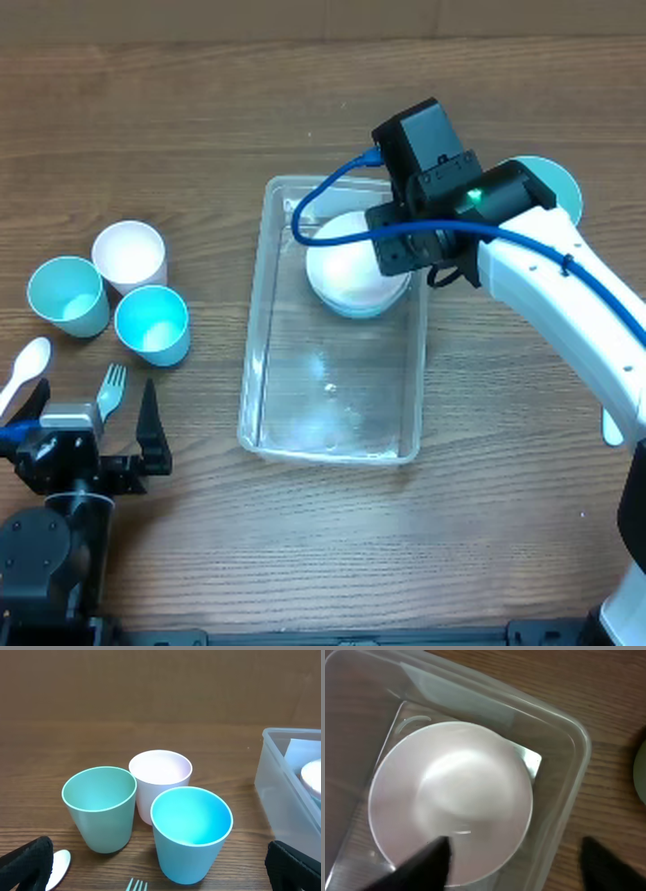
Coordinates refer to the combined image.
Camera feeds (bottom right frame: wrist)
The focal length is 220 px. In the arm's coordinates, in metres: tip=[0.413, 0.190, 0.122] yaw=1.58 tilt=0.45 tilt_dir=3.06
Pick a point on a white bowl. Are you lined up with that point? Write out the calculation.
White bowl: pixel (450, 804)
Where the gripper would land: (507, 814)
Error right in the image ~ -0.046 m
Error up in the image ~ 0.007 m
Image right, in the arm's axes = (cos(yaw), sin(yaw)) = (cos(1.58), sin(1.58)) = (-0.009, 1.000)
Image up, in the arm's axes = (-sin(yaw), cos(yaw)) = (-1.000, -0.009)
Move = error right * image right + error up * image up = -0.046 * (-0.009, 1.000) + 0.007 * (-1.000, -0.009) = (-0.007, -0.046) m
Goal = tip + move = (0.413, 0.190) + (-0.007, -0.046) = (0.406, 0.144) m
Distance to move = sqrt((-0.007)**2 + (-0.046)**2) = 0.047 m
Lined up (within 0.02 m)? 0.047 >= 0.02, so no
